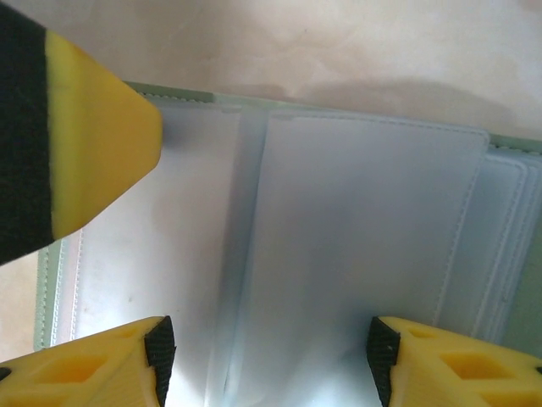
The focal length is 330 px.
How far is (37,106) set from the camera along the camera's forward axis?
0.052 meters

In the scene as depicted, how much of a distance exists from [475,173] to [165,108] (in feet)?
0.295

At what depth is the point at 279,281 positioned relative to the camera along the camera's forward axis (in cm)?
9.5

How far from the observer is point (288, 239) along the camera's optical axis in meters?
0.092

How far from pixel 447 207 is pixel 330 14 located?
6.0 centimetres

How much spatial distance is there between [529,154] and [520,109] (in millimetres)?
11

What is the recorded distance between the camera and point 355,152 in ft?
0.281

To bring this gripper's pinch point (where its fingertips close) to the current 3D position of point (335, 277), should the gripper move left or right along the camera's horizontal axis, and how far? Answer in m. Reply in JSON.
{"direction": "right", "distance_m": 0.017}

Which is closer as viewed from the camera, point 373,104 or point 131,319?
point 373,104

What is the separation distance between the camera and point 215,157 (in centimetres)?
10.2

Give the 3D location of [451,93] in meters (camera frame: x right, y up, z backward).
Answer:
(0.046, 0.029, -0.085)

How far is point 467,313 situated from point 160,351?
0.080m

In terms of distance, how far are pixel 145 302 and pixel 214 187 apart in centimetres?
4.8

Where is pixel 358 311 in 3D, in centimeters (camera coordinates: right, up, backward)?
(2.4, -2.9, -9.1)

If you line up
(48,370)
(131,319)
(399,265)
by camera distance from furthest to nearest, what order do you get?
(131,319)
(399,265)
(48,370)

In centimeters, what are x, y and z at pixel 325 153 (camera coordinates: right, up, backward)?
(1.4, 1.4, -8.7)

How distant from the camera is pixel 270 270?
9.5 centimetres

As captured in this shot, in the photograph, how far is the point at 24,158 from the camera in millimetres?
52

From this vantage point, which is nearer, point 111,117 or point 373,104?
point 111,117

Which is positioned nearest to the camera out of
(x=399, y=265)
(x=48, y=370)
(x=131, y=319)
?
(x=48, y=370)

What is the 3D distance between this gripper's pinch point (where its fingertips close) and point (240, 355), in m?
0.016

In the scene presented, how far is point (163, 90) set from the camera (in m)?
0.105

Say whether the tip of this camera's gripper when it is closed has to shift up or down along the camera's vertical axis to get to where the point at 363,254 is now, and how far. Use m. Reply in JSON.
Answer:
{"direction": "up", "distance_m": 0.023}

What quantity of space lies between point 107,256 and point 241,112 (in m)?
0.070

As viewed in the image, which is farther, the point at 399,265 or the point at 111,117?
the point at 399,265

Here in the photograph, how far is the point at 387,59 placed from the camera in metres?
0.088

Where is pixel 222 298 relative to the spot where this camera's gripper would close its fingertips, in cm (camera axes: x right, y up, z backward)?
(-1.6, 0.7, -0.9)
